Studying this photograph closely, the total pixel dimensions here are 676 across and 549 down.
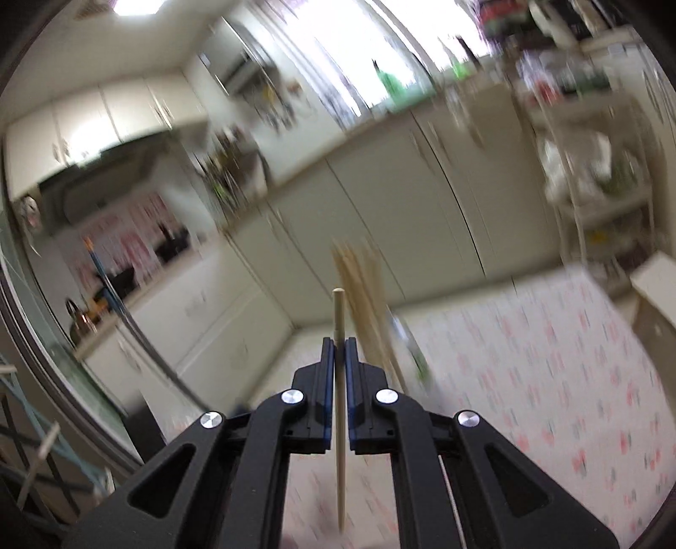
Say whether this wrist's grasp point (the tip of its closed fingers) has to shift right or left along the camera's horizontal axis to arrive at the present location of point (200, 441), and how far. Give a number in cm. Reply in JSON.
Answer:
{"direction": "left", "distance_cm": 4.0}

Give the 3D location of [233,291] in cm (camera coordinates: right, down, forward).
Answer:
(-57.2, 4.3, 131.6)

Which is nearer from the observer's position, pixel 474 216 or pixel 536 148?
pixel 536 148

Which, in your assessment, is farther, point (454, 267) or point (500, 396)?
point (454, 267)

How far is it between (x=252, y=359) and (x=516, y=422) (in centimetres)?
131.9

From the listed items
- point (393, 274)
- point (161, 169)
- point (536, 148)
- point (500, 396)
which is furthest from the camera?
point (161, 169)

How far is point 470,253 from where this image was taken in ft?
2.99

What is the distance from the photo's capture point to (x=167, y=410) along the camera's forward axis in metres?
0.85

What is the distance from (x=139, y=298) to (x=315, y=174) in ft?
3.06

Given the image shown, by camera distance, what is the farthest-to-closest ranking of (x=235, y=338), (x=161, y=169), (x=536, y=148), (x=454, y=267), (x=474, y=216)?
(x=161, y=169) → (x=235, y=338) → (x=454, y=267) → (x=474, y=216) → (x=536, y=148)

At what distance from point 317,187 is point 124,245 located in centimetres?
136.0

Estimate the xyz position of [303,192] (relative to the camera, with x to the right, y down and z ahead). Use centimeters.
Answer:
(-15.5, -37.9, 103.9)

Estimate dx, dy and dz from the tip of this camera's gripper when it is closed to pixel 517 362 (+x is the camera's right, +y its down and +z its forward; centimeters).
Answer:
(19.1, 5.0, 9.5)

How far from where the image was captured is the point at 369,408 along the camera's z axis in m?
0.08

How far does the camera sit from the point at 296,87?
4.036ft

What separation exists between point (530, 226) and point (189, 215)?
211.4 centimetres

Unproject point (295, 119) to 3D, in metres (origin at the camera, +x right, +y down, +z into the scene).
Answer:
(-0.275, -1.014, 1.364)

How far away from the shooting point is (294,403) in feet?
0.24

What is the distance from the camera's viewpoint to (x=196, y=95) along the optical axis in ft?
4.69

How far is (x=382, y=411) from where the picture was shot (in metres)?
0.07

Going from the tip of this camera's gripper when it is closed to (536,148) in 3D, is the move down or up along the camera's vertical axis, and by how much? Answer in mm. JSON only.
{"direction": "up", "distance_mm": 436}

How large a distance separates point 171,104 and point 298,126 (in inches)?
40.68

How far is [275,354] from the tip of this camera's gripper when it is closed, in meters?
1.41

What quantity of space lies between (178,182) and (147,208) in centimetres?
36.5

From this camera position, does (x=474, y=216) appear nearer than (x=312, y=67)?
Yes

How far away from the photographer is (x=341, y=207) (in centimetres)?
101.6

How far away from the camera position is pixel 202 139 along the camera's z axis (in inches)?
64.84
